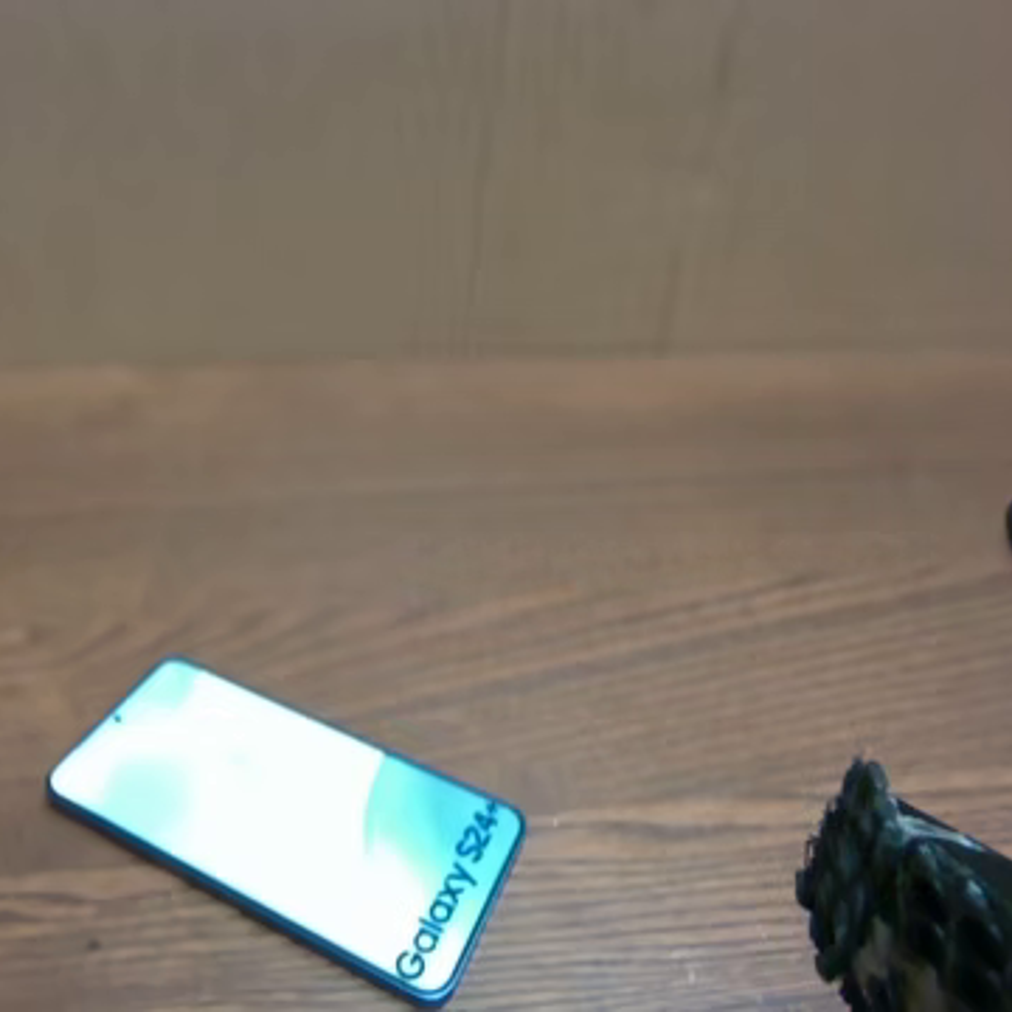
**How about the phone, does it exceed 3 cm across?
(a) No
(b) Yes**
b

